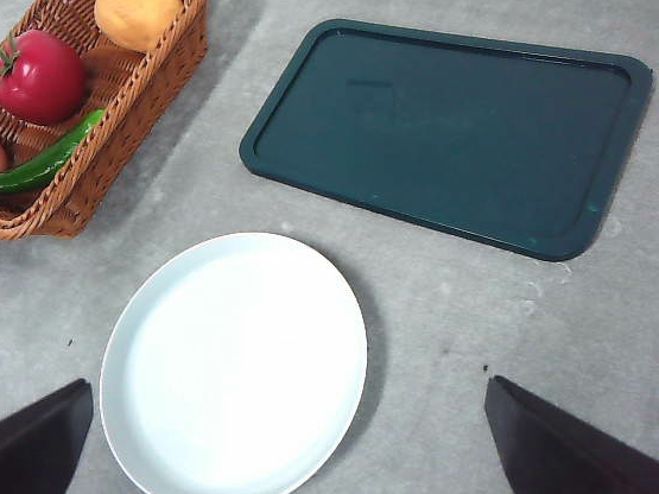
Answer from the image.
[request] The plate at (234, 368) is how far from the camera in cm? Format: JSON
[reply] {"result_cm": 35.7}
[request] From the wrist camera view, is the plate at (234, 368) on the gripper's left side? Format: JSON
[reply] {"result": true}
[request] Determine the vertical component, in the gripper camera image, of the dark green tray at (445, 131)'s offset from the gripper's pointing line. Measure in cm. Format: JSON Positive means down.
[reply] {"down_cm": -2.3}
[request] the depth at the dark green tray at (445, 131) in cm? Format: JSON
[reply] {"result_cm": 39.0}
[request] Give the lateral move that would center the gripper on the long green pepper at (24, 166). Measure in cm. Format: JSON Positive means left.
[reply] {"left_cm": 22.3}
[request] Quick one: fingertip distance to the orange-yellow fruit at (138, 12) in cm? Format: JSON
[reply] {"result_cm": 44.2}
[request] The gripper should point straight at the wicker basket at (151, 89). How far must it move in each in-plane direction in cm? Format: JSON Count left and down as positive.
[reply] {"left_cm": 11.7, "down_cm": -4.7}
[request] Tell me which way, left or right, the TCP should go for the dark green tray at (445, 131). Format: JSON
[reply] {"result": "right"}
